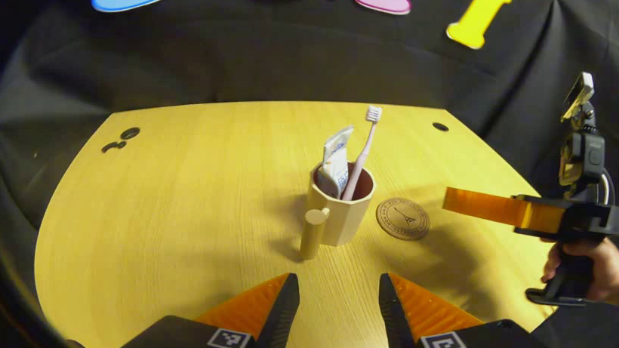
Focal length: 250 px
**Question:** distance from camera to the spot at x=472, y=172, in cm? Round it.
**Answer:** 45 centimeters

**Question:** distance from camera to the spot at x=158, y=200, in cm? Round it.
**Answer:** 32 centimeters

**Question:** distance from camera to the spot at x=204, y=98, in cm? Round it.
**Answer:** 52 centimeters

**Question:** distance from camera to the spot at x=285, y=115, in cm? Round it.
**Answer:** 54 centimeters

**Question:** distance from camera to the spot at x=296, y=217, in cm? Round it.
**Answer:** 33 centimeters

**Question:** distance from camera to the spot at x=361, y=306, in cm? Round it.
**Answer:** 23 centimeters

